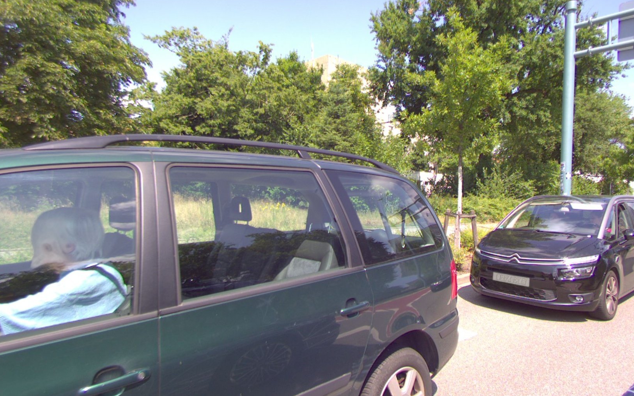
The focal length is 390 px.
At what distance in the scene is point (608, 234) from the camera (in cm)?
515

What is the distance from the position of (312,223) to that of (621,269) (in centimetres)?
447

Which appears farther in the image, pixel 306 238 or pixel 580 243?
pixel 580 243

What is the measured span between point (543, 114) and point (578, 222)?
1777cm

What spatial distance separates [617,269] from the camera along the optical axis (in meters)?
5.12

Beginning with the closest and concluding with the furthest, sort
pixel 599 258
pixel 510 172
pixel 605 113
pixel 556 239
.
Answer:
pixel 599 258, pixel 556 239, pixel 510 172, pixel 605 113

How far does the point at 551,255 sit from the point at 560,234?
18.7 inches

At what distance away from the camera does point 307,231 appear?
11.4 ft

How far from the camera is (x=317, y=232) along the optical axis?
12.2 ft

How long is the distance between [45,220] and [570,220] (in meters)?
8.33

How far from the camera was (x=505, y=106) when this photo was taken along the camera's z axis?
2333 centimetres

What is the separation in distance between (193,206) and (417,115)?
7.53 meters

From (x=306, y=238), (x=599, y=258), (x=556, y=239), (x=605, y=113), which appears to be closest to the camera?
(x=306, y=238)

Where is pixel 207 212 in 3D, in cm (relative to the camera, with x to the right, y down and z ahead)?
(-46, 6, 165)

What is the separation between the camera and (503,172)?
2385cm

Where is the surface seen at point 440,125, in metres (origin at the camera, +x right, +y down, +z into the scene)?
(2.76, -1.56, 8.61)

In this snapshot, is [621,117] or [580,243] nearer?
[580,243]

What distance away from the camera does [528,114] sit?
74.3 ft

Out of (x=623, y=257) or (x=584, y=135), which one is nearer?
(x=623, y=257)

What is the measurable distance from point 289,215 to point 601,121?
3793cm

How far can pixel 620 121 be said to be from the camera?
1408 inches

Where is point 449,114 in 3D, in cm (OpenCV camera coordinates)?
(296, -179, 855)

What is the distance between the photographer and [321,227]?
12.2ft
